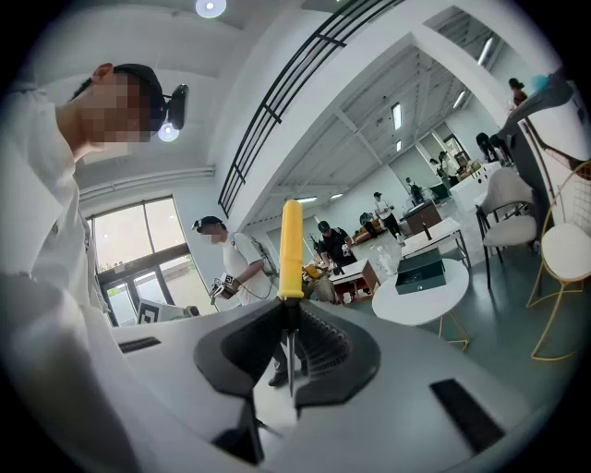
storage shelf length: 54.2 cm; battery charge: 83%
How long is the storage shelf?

54.2 cm

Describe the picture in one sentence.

A fisheye view shows black gripper jaws holding a yellow-handled tool in a bright, high-ceilinged room with people, tables and chairs.

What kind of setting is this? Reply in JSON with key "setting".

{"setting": "large indoor workspace"}

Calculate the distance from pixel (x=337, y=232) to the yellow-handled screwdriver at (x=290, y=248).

7.8 feet

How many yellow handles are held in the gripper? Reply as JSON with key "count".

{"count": 1}

